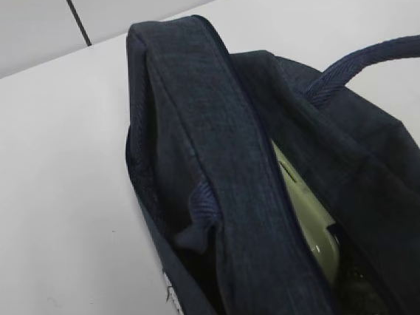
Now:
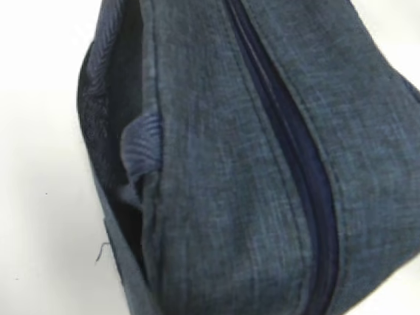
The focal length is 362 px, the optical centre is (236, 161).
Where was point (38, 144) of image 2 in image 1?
[100, 193]
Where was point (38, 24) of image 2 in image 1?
[99, 95]
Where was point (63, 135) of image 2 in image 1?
[120, 185]
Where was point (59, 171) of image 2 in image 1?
[117, 215]
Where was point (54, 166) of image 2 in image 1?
[113, 211]
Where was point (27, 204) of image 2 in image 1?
[91, 244]
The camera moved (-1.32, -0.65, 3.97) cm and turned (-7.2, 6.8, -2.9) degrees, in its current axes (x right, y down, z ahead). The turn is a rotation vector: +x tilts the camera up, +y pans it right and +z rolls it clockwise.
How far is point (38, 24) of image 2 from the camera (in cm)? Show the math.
Same point in image 1: (99, 95)
Lens distortion: small
Corrected for the turn = (99, 95) rotated by (7.2, -6.8, 2.9) degrees = (47, 33)
Parallax in x = 47 − 38 = 9 px, too small to triangulate
Depth ≈ 34.7 cm
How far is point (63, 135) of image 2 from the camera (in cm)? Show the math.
Same point in image 1: (120, 185)
Lens distortion: small
Corrected for the turn = (120, 185) rotated by (7.2, -6.8, 2.9) degrees = (70, 132)
Parallax in x = 70 − 63 = 7 px, too small to triangulate
Depth ≈ 30.1 cm
